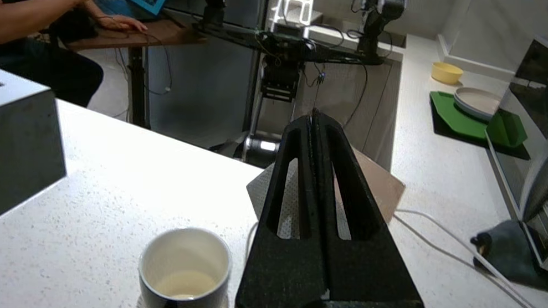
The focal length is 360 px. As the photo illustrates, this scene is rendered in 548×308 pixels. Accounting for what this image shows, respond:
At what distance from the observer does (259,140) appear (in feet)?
4.634

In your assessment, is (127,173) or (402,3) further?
(402,3)

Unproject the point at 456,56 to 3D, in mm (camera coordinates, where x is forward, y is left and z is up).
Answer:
(1434, -753, 404)

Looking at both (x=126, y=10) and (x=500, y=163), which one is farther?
(x=126, y=10)

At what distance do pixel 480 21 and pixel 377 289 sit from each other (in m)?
1.606

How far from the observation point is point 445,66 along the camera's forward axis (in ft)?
4.201

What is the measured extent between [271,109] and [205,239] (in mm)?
1094

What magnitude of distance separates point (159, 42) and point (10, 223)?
0.914 metres

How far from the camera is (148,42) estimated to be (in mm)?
1235

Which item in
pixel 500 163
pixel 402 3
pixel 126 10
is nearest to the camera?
pixel 500 163

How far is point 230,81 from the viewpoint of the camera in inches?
64.92

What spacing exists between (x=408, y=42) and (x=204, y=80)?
989mm

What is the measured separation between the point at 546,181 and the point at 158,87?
1.648 meters

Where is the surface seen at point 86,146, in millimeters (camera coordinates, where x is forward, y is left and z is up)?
(643, 340, 14)

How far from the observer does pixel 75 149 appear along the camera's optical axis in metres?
0.633

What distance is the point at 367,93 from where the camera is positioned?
149.5cm

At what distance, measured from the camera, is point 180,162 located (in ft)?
2.147

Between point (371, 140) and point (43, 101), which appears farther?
point (371, 140)

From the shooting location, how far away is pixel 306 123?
0.117 meters

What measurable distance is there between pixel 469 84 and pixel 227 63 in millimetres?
1007

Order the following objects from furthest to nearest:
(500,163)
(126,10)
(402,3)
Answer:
(126,10) > (402,3) > (500,163)

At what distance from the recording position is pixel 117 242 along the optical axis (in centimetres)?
49.1

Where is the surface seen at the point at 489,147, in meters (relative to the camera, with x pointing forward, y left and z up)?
(0.863, -0.532, 0.017)
